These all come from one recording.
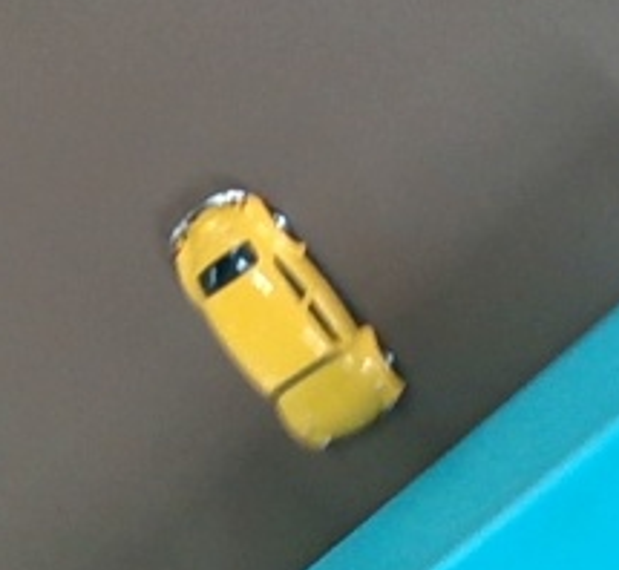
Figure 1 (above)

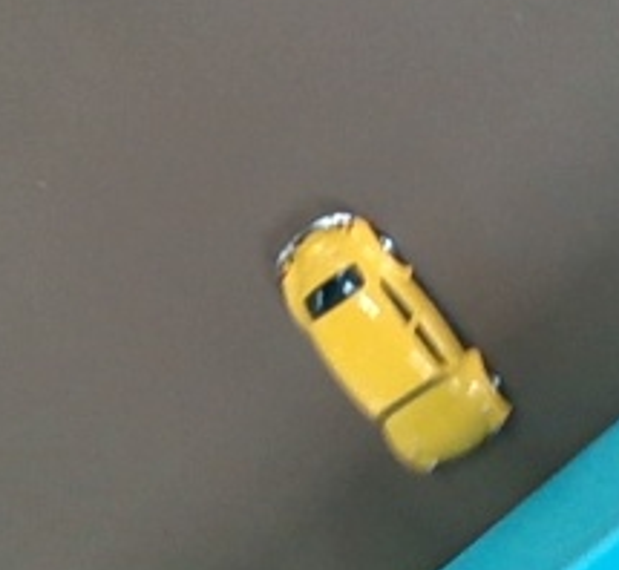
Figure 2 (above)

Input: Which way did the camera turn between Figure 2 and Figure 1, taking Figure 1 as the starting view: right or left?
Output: left
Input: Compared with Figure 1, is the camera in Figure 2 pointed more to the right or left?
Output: left
